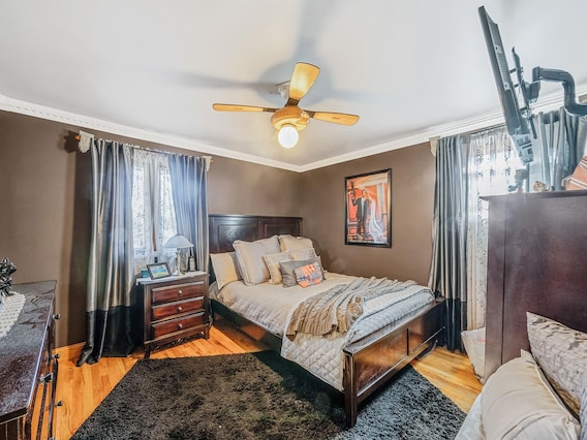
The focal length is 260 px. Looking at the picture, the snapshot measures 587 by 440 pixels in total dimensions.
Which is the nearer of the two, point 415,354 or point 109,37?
point 109,37

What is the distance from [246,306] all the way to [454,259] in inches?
89.1

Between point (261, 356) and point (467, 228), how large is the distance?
2.50 m

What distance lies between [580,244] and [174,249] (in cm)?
335

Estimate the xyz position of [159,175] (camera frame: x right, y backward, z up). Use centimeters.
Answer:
(-158, -310, 53)

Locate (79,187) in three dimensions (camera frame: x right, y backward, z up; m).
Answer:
(-2.18, -2.66, 0.33)

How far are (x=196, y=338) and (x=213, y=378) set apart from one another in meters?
0.91

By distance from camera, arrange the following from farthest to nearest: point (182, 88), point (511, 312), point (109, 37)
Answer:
point (182, 88), point (109, 37), point (511, 312)

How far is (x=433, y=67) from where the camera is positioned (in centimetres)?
185

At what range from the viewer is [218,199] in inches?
146

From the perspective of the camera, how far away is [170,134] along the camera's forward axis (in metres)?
3.14

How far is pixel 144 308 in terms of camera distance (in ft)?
8.57

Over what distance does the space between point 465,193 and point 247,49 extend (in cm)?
251

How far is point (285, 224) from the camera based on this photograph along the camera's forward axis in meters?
4.50

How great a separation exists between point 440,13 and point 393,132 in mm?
1773

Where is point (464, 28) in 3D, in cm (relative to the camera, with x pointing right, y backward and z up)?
(96, -149, 108)

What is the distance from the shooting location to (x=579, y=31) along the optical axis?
1525 millimetres

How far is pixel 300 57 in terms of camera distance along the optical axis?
172 cm

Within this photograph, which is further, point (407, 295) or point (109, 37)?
point (407, 295)

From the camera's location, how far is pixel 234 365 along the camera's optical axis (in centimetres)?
249

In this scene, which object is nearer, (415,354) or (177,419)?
(177,419)

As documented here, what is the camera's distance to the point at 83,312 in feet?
8.79

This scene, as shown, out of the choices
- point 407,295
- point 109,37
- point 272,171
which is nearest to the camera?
point 109,37
